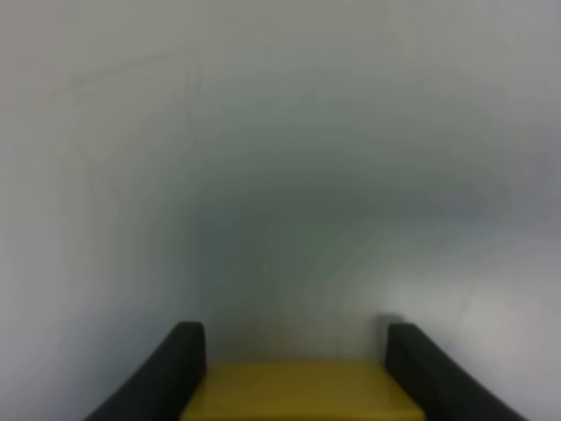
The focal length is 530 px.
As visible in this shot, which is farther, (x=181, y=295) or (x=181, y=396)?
(x=181, y=295)

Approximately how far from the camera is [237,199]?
136 mm

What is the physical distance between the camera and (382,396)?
0.374ft

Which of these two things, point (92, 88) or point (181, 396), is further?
point (92, 88)

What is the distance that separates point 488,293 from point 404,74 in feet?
0.19

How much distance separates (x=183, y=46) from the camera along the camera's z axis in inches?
5.51

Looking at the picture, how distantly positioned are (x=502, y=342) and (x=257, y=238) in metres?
0.07

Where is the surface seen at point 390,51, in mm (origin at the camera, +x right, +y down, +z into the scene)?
(27, -41, 136)

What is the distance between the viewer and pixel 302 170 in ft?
0.45

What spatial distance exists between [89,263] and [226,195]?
0.132ft

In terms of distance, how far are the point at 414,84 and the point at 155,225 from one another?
7.5 cm

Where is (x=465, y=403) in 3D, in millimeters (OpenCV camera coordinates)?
(29, 30, 85)

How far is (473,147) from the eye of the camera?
0.13 metres

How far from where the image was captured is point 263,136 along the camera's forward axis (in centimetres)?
13.7

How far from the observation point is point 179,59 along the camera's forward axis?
0.14m

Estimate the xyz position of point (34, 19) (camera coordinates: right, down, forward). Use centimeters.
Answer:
(-6.7, -5.2, 14.3)

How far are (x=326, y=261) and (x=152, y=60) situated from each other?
0.07 m

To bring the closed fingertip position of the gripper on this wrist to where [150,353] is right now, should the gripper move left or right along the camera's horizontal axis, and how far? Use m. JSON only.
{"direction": "left", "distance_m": 0.029}

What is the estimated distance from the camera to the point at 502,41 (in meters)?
0.13

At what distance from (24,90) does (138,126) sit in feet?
0.10

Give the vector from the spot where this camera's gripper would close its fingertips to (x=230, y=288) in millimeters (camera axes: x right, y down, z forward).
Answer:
(-17, -11, 12)

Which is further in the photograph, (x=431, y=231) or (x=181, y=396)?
(x=431, y=231)

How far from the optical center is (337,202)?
0.14 metres

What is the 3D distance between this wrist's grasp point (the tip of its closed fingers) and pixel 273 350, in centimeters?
1.4
